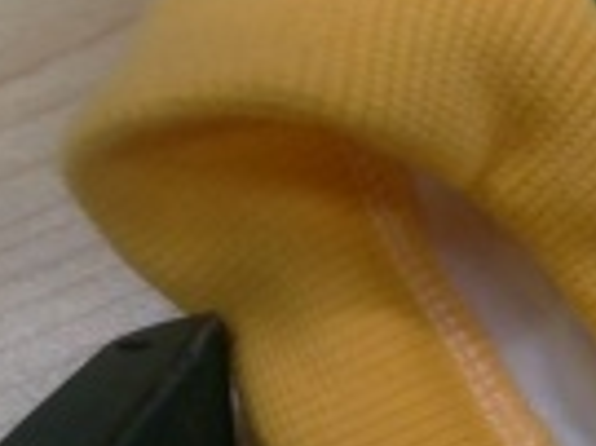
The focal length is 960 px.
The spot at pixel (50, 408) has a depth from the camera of 7.6 centimetres.
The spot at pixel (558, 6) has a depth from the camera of 7.2 centimetres.
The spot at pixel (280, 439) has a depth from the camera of 8.3 centimetres.
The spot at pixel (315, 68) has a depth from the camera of 7.2 centimetres.
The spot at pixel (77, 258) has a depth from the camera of 11.6 centimetres.
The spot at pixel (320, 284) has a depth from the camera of 8.4 centimetres.
